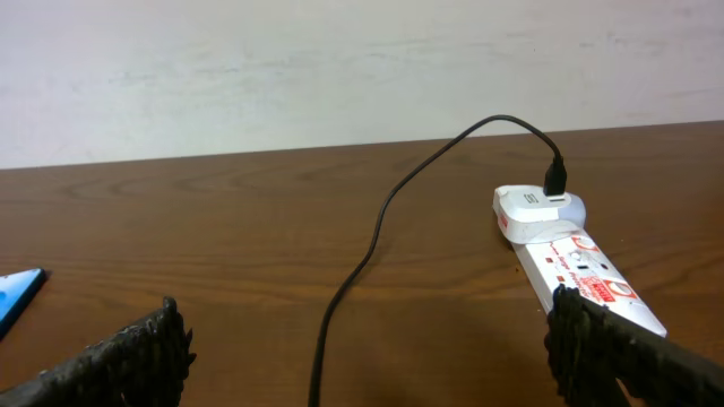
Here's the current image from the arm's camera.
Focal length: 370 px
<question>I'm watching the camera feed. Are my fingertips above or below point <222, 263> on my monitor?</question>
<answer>Below.</answer>
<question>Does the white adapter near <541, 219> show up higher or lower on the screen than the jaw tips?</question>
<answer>Higher.</answer>
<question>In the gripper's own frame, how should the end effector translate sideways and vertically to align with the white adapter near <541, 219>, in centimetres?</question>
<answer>15.6 centimeters right, 7.4 centimeters down.</answer>
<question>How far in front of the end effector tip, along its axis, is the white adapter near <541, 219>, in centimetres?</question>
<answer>About 20.9 centimeters.</answer>
